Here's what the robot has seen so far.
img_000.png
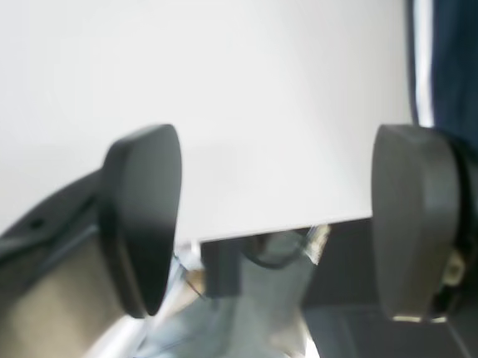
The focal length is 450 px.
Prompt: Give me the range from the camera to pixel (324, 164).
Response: roughly 0.176 meters

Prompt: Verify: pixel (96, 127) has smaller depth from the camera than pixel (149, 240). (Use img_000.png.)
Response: no

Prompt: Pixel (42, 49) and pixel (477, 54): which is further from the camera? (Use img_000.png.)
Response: pixel (42, 49)

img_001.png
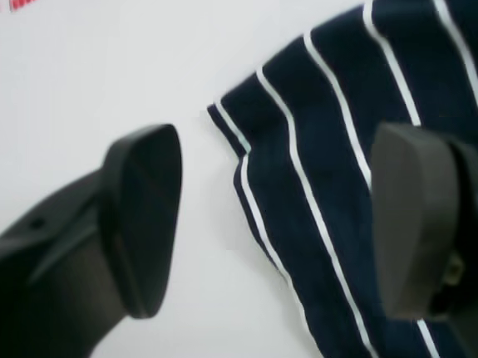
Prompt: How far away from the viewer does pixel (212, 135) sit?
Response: roughly 0.230 meters

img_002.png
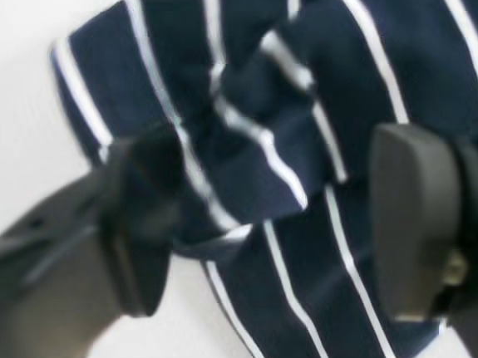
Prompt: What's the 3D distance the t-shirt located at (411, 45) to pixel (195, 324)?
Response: roughly 0.158 meters

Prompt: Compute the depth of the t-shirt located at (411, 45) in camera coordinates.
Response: roughly 0.158 meters

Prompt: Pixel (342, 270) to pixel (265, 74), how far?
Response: roughly 0.089 meters

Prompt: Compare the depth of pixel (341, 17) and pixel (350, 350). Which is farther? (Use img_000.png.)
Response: pixel (350, 350)

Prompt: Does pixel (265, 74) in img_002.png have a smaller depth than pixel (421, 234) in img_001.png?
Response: no

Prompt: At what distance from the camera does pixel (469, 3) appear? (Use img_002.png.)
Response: roughly 0.156 meters

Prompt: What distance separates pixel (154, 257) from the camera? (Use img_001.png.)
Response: roughly 0.100 meters

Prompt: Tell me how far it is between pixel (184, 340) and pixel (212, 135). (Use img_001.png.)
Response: roughly 0.116 meters

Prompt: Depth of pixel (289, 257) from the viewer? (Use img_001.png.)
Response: roughly 0.210 meters

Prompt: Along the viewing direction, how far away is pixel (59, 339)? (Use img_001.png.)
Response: roughly 0.078 meters

